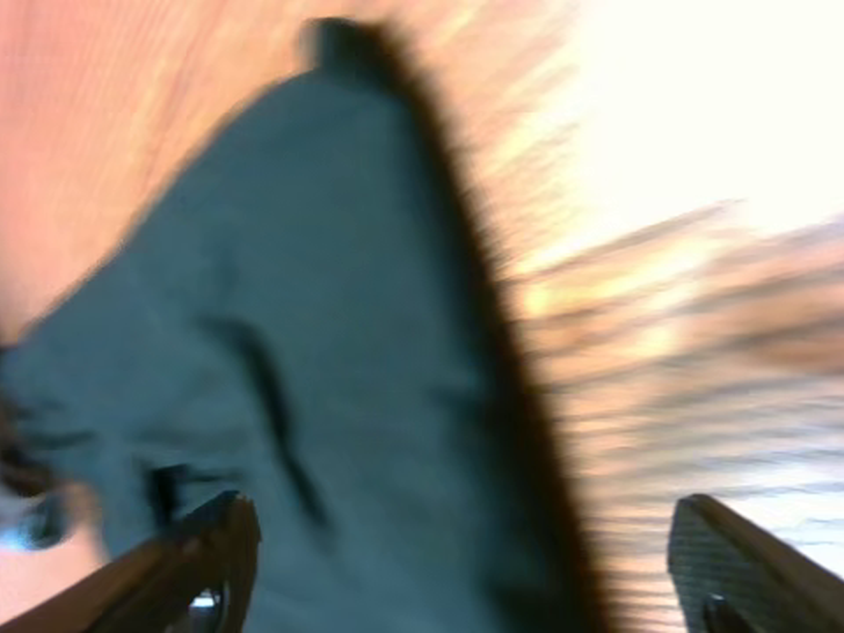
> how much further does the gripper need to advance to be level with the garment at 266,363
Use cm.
11.6 cm
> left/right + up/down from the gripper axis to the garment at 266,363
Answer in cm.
left: 7.5 cm, down: 3.5 cm
